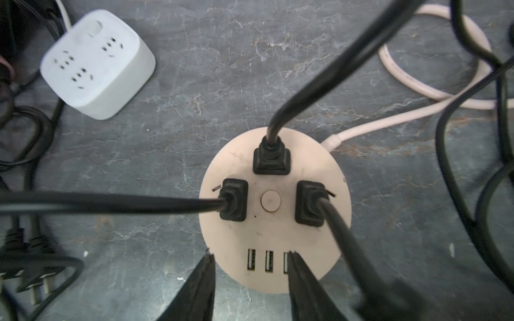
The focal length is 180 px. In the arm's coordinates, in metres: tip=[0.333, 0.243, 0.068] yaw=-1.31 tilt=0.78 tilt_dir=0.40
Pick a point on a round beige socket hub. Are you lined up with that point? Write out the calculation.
Round beige socket hub: at (267, 233)
Going straight down, the gripper lands at: (257, 253)
Gap right in the picture ≈ 0.007 m
Gap up in the picture ≈ 0.012 m
Picture right, in the arm's axes = (cos(yaw), sin(yaw)) = (cos(-1.31), sin(-1.31)) = (0.258, -0.966)
Picture up, in the arm's axes = (-sin(yaw), cos(yaw)) = (0.966, 0.258)
Move = gap right × picture right + gap up × picture up = 0.007 × (0.258, -0.966) + 0.012 × (0.966, 0.258) = (0.013, -0.004) m
Target = tip + move = (0.333, 0.243) + (0.013, -0.004) = (0.346, 0.239) m
Distance to move = √(0.013² + (-0.004)²) = 0.014 m
Lined up (within 0.02 m)? 0.014 < 0.02, so yes
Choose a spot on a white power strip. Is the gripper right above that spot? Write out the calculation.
White power strip: at (97, 63)
Going straight down, the gripper lands at: (257, 253)
Gap right in the picture ≈ -0.162 m
Gap up in the picture ≈ 0.159 m
Picture right, in the arm's axes = (cos(yaw), sin(yaw)) = (cos(-1.31), sin(-1.31)) = (0.258, -0.966)
Picture up, in the arm's axes = (-sin(yaw), cos(yaw)) = (0.966, 0.258)
Move = gap right × picture right + gap up × picture up = -0.162 × (0.258, -0.966) + 0.159 × (0.966, 0.258) = (0.112, 0.198) m
Target = tip + move = (0.333, 0.243) + (0.112, 0.198) = (0.445, 0.441) m
Distance to move = √(0.112² + 0.198²) = 0.227 m
Lined up (within 0.02 m)? 0.227 ≥ 0.02, so no
